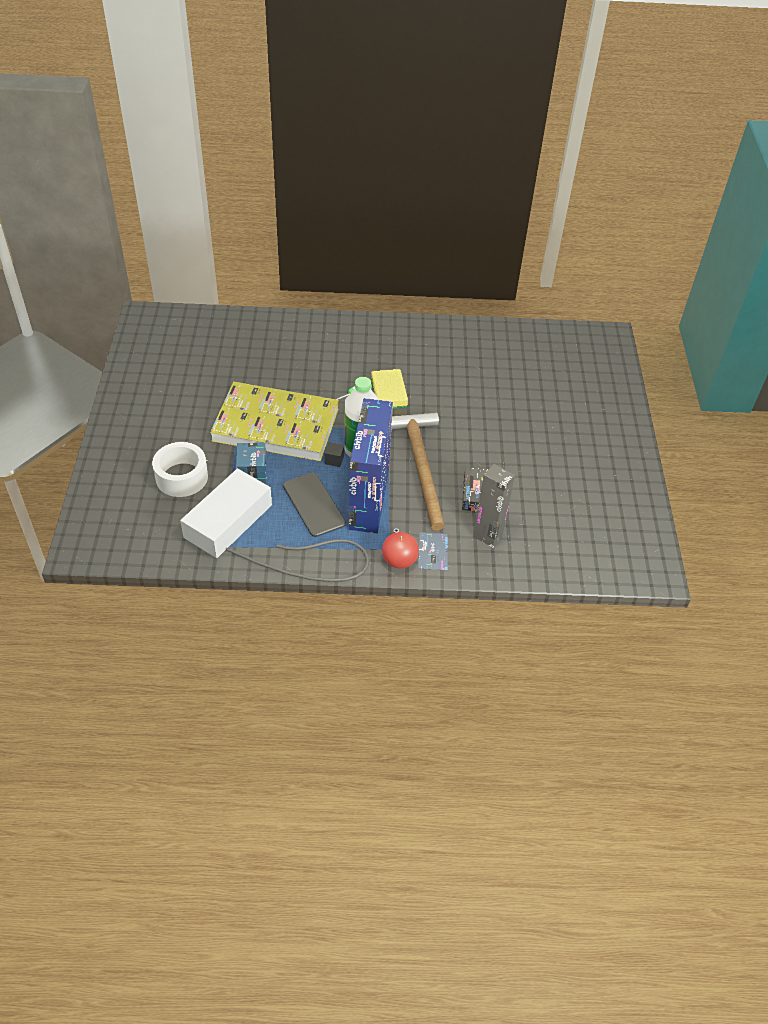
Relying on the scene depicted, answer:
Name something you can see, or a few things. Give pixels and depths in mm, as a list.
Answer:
- box [493,505]: 1803 mm
- book [276,420]: 2045 mm

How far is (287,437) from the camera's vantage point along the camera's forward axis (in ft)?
6.610

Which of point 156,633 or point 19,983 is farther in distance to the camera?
point 156,633

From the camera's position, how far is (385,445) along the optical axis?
1793 mm

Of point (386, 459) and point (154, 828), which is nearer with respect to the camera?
point (386, 459)

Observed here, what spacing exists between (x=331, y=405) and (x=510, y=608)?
1.058 metres

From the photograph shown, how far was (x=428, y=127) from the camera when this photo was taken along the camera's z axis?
326.5cm

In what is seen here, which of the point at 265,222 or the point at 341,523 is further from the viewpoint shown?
the point at 265,222

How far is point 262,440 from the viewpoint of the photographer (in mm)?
2007

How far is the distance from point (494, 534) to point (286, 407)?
52.9 cm

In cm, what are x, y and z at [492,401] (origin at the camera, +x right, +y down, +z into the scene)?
(23.4, -23.8, 214.4)

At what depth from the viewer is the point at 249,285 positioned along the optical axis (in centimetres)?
379.8

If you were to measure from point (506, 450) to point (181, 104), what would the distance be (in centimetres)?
154.3

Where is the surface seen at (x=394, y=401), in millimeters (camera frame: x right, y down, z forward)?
(22, -233, 2100)

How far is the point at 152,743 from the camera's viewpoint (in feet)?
8.420

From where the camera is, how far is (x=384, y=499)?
6.406ft

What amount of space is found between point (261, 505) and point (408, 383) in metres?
0.479

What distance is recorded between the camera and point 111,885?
233.1 cm
